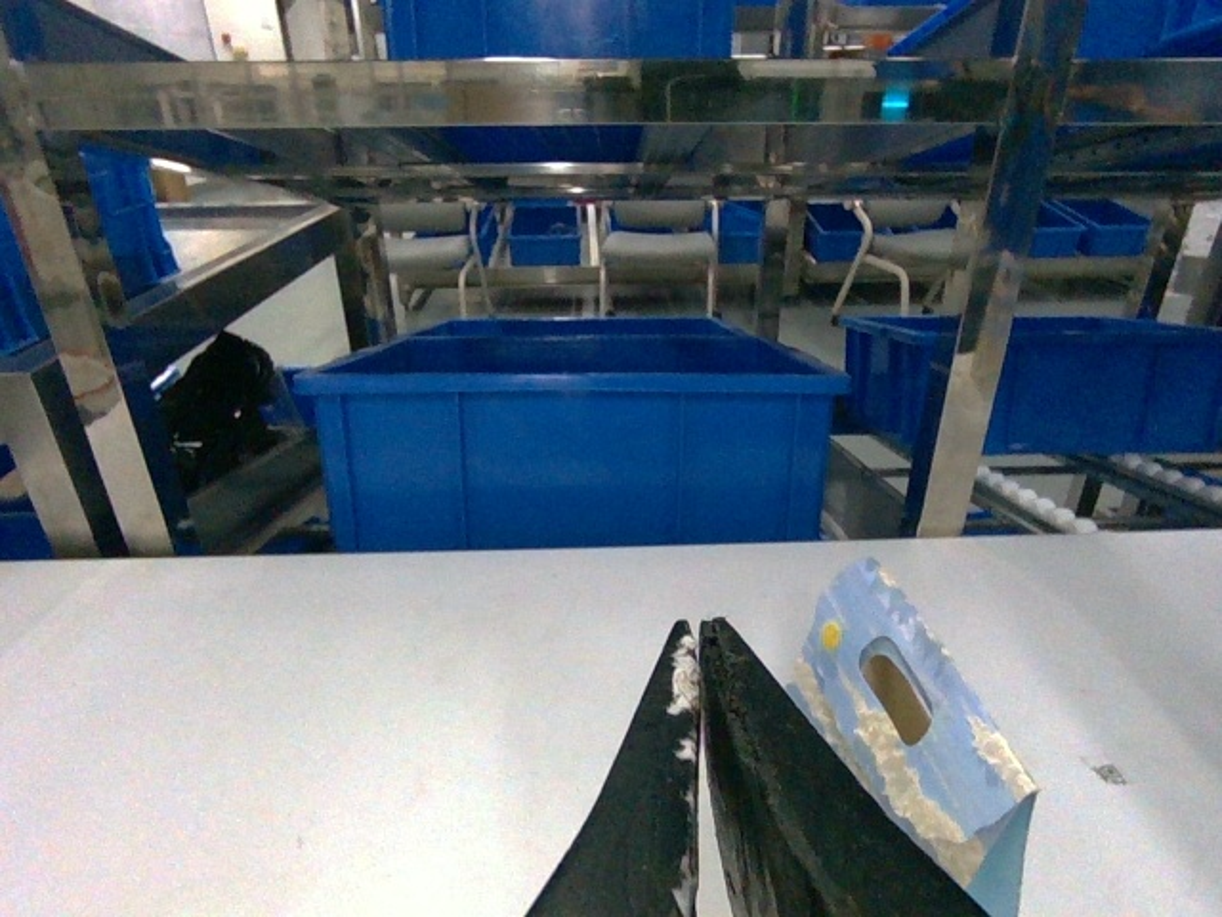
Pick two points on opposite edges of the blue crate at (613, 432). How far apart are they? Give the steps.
True size ≈ 44.1 cm
Opposite edges: (319, 440), (828, 427)
Size in the image = √((828 − 319)² + (440 − 427)²) = 509 px
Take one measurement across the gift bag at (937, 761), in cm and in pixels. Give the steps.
True size ≈ 13.1 cm
Opposite edges: (817, 607), (1022, 870)
Size in the image = √((1022 − 817)² + (870 − 607)²) = 333 px
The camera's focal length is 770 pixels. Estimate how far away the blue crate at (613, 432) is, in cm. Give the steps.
Depth = focal length × true size / size in the image = 770 × 44.1 / 509 = 66.7 cm
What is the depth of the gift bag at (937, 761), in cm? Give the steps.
Depth = focal length × true size / size in the image = 770 × 13.1 / 333 = 30.3 cm
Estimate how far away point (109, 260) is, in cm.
55.0
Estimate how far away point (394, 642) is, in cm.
52.8
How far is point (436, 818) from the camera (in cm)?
39.9
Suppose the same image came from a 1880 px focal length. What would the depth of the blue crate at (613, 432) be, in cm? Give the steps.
Depth = focal length × true size / size in the image = 1880 × 44.1 / 509 = 162.9 cm
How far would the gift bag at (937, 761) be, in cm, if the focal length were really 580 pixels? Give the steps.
Depth = focal length × true size / size in the image = 580 × 13.1 / 333 = 22.8 cm
